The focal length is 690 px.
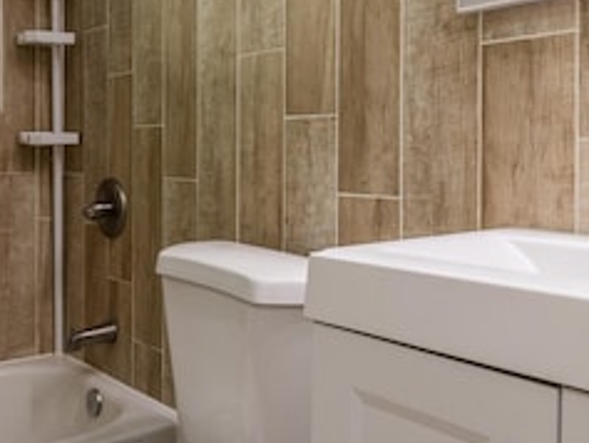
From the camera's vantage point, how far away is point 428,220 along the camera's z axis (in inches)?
51.0

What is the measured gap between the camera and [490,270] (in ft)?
2.65

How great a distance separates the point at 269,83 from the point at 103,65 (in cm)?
81

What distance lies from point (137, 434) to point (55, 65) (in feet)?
4.08

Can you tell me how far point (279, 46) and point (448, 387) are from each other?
0.97 metres

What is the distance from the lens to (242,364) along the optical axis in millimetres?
1312

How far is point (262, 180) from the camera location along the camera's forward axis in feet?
5.30

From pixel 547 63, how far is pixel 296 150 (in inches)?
22.8

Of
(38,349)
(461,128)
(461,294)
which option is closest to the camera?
(461,294)

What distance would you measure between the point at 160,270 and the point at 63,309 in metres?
1.08

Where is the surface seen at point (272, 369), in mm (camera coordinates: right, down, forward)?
(-46, 262, 1290)

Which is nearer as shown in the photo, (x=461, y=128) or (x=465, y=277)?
(x=465, y=277)

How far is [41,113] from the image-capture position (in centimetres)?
233

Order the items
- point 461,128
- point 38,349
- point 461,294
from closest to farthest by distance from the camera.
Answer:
point 461,294, point 461,128, point 38,349

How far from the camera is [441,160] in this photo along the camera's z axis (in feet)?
4.16

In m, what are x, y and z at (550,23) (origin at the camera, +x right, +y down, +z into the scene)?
(0.41, -0.32, 1.12)

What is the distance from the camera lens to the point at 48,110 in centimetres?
234

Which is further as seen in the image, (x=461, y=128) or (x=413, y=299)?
(x=461, y=128)

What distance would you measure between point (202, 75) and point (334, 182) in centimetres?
52

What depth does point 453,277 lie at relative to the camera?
0.77 m

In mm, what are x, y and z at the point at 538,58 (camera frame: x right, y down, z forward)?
(392, -269, 1134)

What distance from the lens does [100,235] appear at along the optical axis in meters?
2.21
